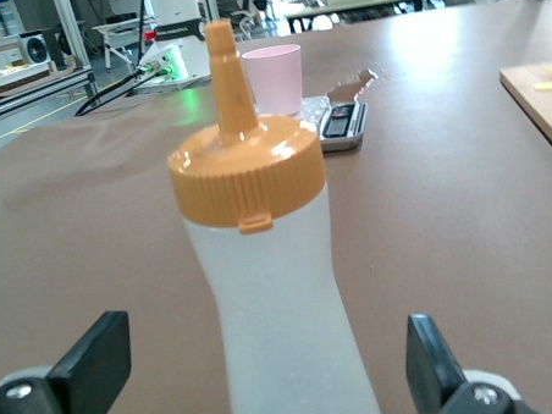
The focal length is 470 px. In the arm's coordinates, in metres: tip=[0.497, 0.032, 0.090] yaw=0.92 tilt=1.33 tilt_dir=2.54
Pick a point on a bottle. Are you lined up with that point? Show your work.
Bottle: at (249, 186)
Going straight down, the gripper lands at: (272, 324)
Error right in the image ~ 0.005 m (measured parallel to the ground, though from here the point appears left of the landing spot)
Error up in the image ~ -0.005 m (measured parallel to the ground, though from here the point appears above the landing spot)
Image right, in the arm's axes = (cos(yaw), sin(yaw)) = (cos(0.92), sin(0.92)) = (0.606, 0.796)
Image up, in the arm's axes = (-sin(yaw), cos(yaw)) = (-0.796, 0.606)
Move = error right * image right + error up * image up = 0.005 * (0.606, 0.796) + (-0.005) * (-0.796, 0.606) = (0.007, 0.001) m
Target = tip + move = (0.497, 0.032) + (0.007, 0.001) = (0.504, 0.033) m
Length of the move = sqrt(0.007**2 + 0.001**2) = 0.007 m
Lined up (within 0.02 m)? 0.007 < 0.02, so yes
